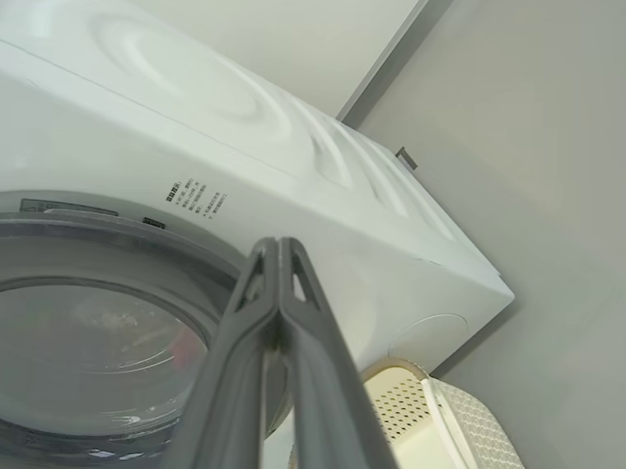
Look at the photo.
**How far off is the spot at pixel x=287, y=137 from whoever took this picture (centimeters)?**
51.7 cm

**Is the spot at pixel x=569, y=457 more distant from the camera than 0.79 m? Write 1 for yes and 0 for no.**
0

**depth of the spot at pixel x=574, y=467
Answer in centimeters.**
42.8 cm

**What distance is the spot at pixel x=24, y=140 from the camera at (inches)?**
11.3 in

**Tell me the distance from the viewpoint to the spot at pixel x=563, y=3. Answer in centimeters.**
67.5 cm

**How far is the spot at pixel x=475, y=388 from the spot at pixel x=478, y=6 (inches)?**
29.6 in

